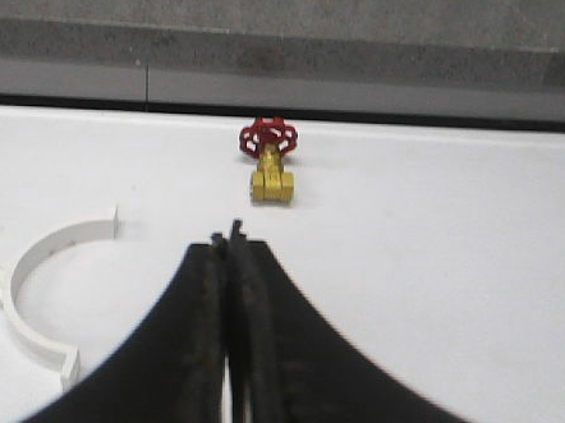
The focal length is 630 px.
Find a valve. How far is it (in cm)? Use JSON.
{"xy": [269, 138], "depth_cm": 54.2}
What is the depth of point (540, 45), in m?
0.575
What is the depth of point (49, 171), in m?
0.536
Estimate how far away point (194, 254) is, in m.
0.123
